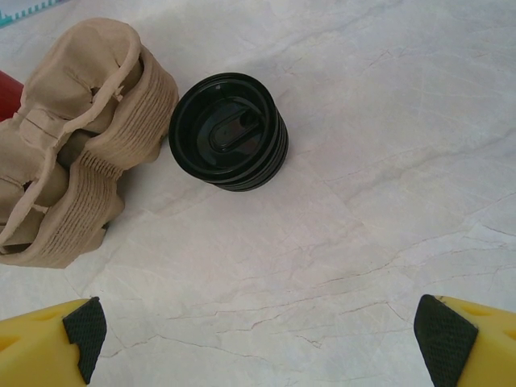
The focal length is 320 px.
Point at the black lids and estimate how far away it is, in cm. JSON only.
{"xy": [228, 133], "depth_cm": 26.2}
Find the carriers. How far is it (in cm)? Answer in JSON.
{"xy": [76, 145], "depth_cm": 25.9}
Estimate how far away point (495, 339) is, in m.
0.07
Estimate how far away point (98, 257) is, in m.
0.33
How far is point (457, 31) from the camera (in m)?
0.29
